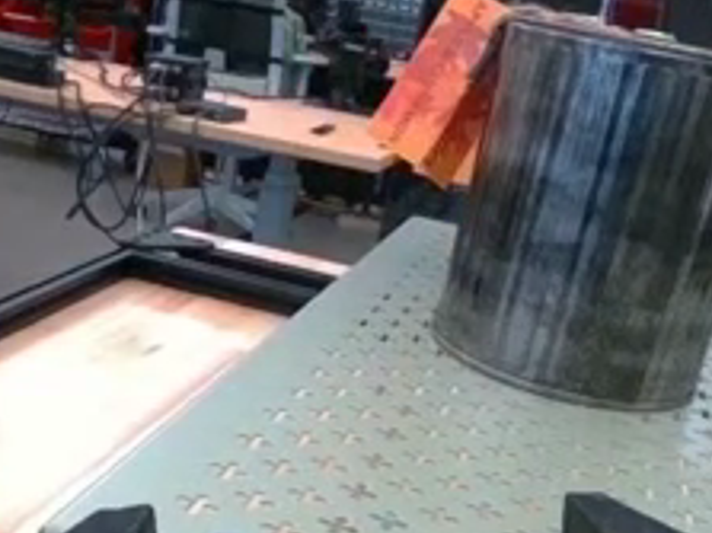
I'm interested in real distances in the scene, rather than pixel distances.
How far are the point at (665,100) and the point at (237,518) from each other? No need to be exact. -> 148 mm
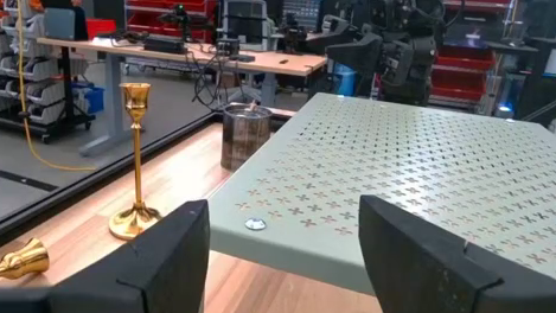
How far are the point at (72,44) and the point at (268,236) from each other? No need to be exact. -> 2729 mm
